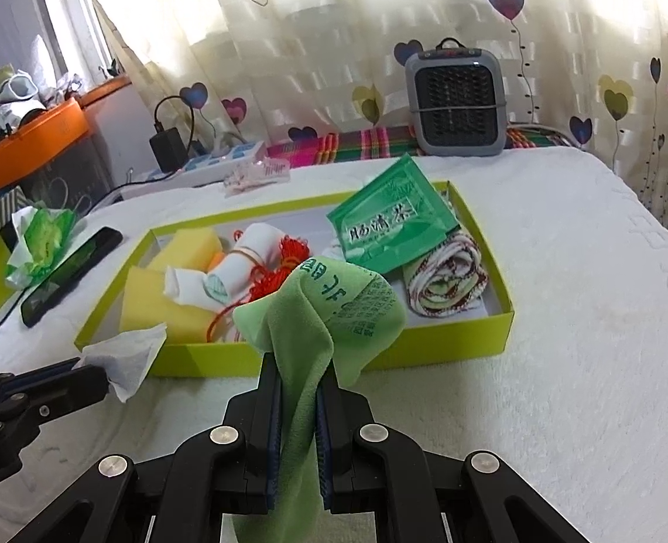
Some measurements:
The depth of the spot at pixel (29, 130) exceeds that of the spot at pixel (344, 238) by 0.160 meters.
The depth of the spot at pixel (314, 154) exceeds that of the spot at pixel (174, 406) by 0.316 meters.
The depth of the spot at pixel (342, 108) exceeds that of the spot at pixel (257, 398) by 0.443 meters.
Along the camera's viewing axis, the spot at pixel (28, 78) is 0.401 meters out.
